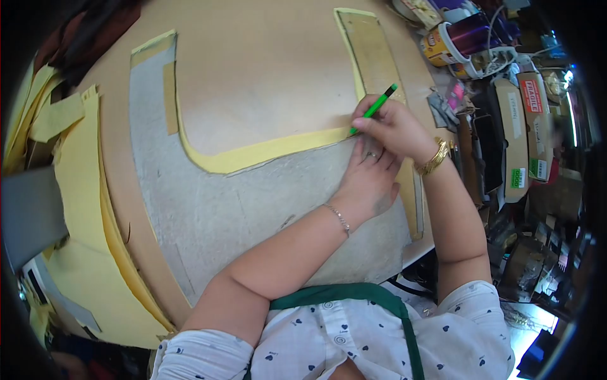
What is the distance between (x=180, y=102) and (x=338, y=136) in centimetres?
23.6

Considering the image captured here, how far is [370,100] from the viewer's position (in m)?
0.213

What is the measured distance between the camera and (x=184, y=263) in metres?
0.251

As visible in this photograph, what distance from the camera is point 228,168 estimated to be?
9.68 inches

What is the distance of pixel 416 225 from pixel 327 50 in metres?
0.349

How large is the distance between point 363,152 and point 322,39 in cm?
19.7

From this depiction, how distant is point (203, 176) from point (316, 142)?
0.528 feet

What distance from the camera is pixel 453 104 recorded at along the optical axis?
301 mm

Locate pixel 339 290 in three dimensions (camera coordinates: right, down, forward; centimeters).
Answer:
(4.9, 12.6, 22.9)

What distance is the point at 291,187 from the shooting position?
268 millimetres

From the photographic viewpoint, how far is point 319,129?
0.266m

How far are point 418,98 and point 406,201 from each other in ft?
0.668

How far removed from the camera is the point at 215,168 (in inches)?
9.54

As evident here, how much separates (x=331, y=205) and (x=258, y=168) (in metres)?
0.107

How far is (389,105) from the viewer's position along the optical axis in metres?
0.197

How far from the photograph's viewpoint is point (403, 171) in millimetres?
312

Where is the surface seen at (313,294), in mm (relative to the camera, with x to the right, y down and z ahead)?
(15, 129, 228)

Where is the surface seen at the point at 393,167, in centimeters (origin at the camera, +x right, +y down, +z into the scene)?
(14.1, -4.1, 27.5)
